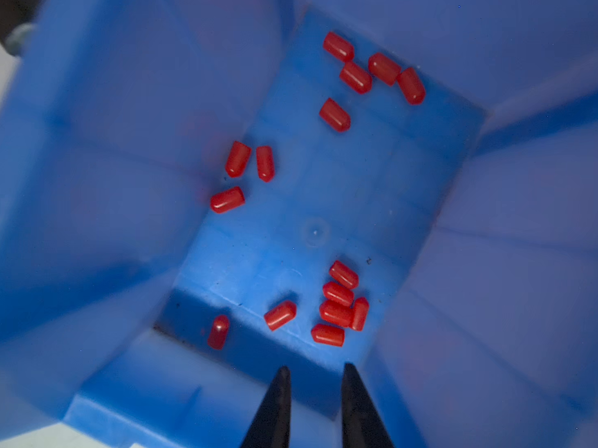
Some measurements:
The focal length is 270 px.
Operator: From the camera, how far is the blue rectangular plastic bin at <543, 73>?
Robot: 119 millimetres
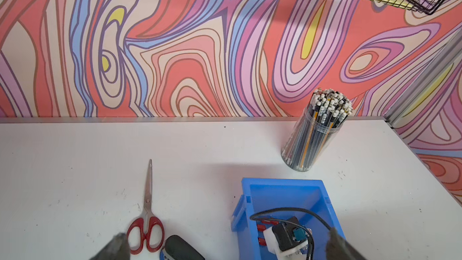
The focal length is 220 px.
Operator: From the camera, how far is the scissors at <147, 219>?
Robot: 408 millimetres
